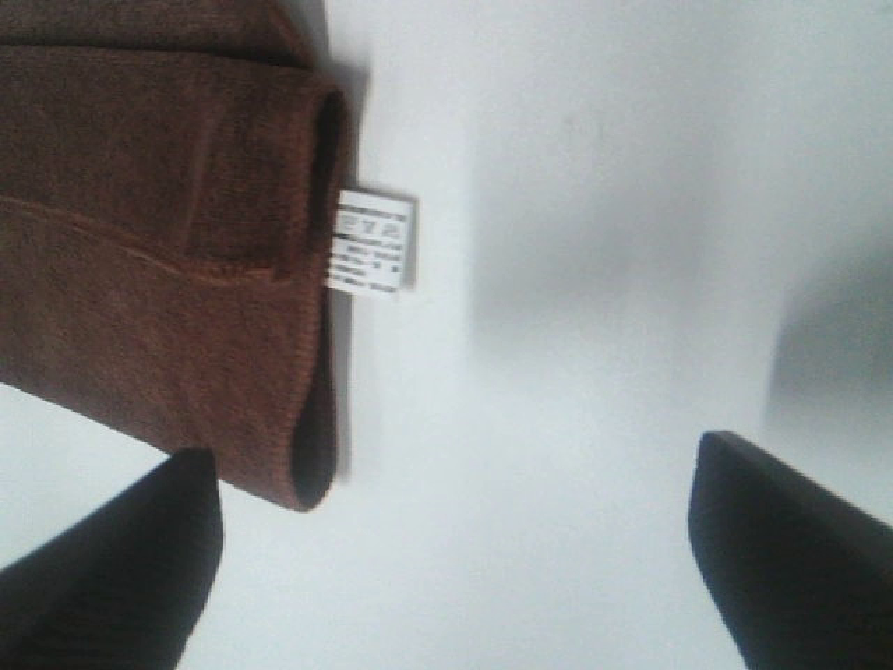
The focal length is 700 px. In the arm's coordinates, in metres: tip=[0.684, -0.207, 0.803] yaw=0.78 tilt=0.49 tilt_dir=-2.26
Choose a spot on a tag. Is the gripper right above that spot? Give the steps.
Tag: at (371, 242)
Where the gripper would land: (555, 359)
Offset right in the picture ≈ -0.052 m
Offset up in the picture ≈ 0.021 m
Picture right, in the arm's axes = (cos(yaw), sin(yaw)) = (cos(0.78), sin(0.78)) = (0.711, 0.703)
Picture up, in the arm's axes = (-sin(yaw), cos(yaw)) = (-0.703, 0.711)
Move = offset right × picture right + offset up × picture up = -0.052 × (0.711, 0.703) + 0.021 × (-0.703, 0.711) = (-0.052, -0.022) m
Target = tip + move = (0.684, -0.207) + (-0.052, -0.022) = (0.632, -0.229) m
Length of the move = √((-0.052)² + (-0.022)²) = 0.056 m
Lined up (within 0.02 m)? 0.056 ≥ 0.02, so no
